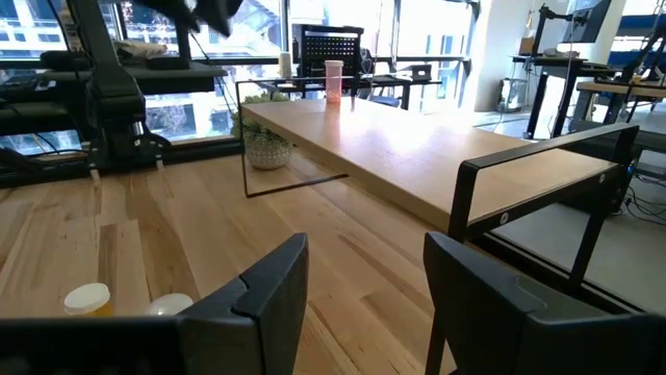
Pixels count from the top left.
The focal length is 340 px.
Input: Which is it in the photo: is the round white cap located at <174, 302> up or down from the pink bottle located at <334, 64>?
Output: down
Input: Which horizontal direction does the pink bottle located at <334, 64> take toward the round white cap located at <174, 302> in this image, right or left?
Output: left
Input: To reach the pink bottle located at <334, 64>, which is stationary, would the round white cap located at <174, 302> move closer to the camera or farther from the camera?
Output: farther
